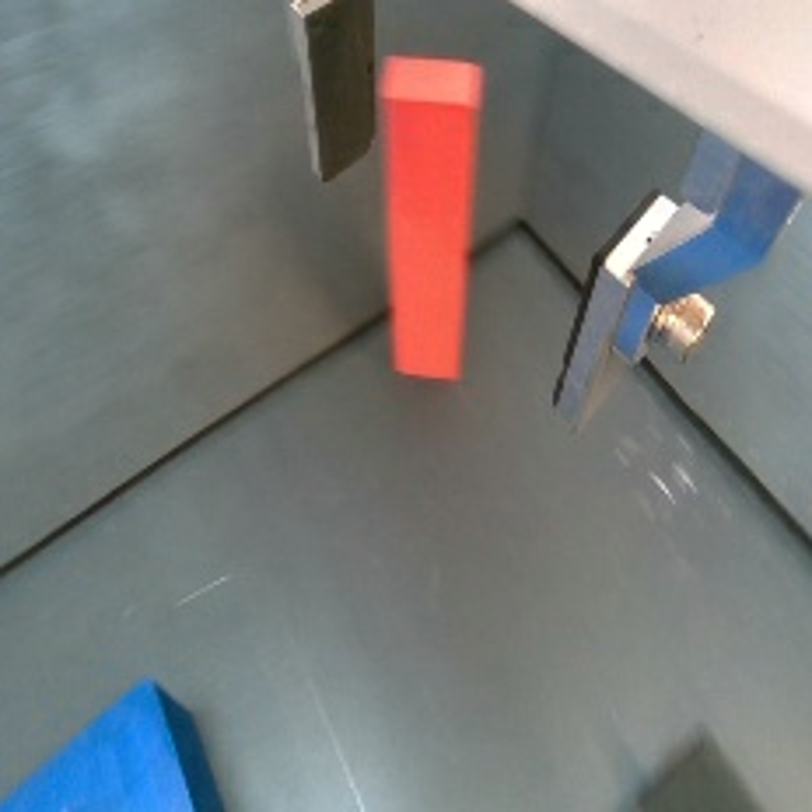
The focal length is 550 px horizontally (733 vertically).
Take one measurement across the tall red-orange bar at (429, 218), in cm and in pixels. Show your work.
Actual size ≈ 4.1 cm
Opposite edges: (390, 218), (470, 218)
Apparent size = 470 − 390 = 80 px
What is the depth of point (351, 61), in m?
0.152
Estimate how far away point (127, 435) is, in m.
0.314
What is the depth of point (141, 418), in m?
0.316
